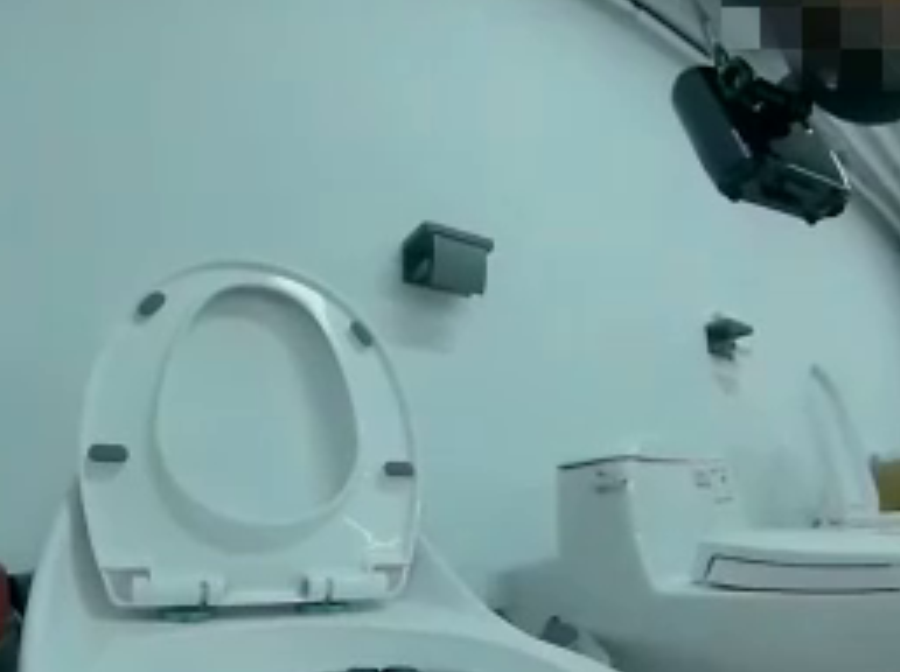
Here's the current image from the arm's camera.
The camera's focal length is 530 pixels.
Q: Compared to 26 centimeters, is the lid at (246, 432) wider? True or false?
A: true
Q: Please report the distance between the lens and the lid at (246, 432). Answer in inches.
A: Depth: 22.9 inches.
